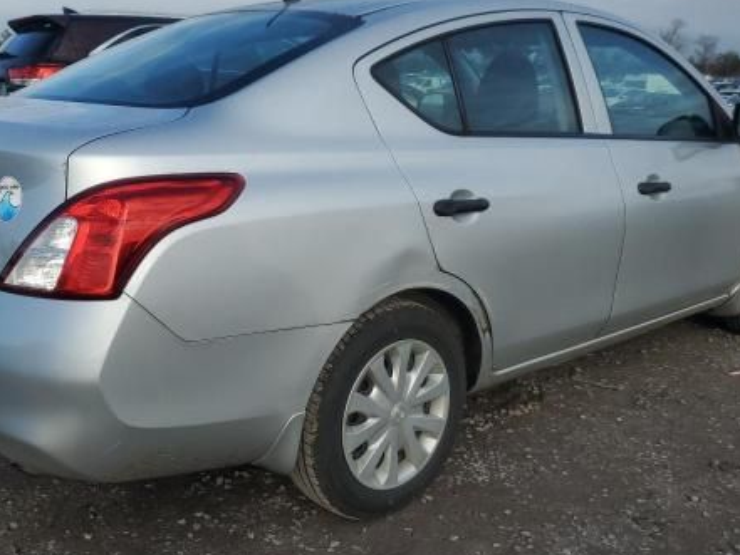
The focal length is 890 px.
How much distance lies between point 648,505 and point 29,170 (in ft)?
7.00

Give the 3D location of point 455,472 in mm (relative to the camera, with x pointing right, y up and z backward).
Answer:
(294, -669, -3102)

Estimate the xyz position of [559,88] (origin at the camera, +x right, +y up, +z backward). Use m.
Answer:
(0.69, 0.69, -3.27)

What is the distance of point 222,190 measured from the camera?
2195 mm

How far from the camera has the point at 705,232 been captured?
3.84 metres

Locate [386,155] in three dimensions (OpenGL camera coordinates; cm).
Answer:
(5, 35, -257)

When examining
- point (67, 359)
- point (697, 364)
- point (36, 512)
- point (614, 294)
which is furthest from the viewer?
point (697, 364)

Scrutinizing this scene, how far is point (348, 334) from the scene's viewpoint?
8.20 feet

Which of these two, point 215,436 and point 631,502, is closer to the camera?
point 215,436

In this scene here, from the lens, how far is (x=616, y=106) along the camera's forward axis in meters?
3.46

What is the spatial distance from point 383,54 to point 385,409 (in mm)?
1068

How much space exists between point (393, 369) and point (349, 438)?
24 centimetres

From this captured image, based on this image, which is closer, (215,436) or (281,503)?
(215,436)

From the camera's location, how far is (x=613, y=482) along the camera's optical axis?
3074 mm

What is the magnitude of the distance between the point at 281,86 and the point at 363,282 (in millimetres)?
591

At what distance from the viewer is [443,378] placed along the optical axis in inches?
112

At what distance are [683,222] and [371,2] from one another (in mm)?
1582

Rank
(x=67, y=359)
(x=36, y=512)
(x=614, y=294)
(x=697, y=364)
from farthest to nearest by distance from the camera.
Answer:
(x=697, y=364), (x=614, y=294), (x=36, y=512), (x=67, y=359)

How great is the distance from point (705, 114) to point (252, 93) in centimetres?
244

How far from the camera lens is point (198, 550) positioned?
102 inches

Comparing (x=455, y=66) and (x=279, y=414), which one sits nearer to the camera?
(x=279, y=414)

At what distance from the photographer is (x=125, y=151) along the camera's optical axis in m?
2.10

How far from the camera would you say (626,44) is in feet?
12.0
